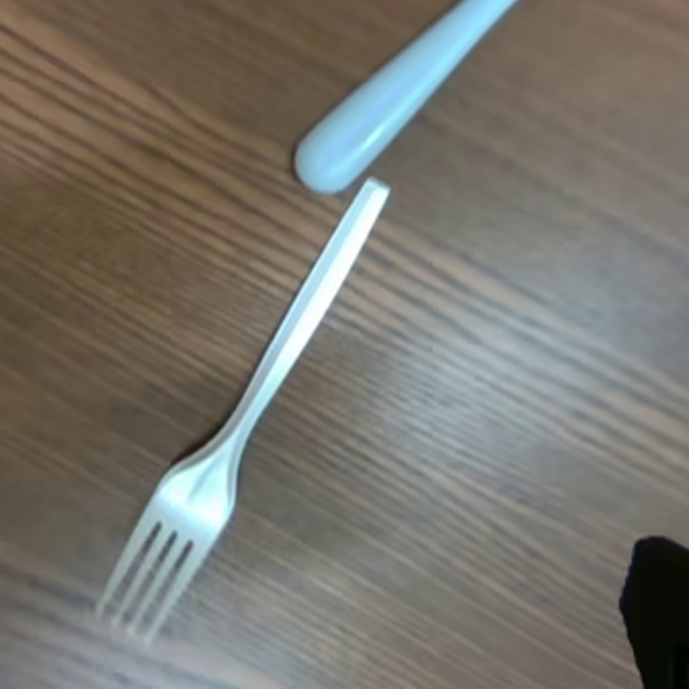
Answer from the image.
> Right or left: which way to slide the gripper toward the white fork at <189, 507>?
left
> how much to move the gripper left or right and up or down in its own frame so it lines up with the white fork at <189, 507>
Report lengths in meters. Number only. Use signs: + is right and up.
-0.039, -0.085
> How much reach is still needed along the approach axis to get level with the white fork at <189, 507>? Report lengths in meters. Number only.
0.106
